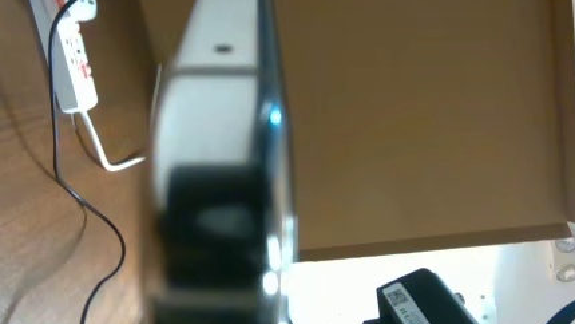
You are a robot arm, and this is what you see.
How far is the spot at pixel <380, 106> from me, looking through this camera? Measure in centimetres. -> around 86.3 cm
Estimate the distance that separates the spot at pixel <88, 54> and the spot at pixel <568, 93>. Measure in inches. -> around 32.2 in
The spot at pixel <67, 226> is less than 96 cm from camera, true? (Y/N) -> Y
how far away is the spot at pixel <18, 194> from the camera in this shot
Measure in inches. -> around 15.5 in
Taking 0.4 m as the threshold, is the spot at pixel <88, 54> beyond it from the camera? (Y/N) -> Y
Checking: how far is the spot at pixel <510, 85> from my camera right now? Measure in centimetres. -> around 84.1 cm
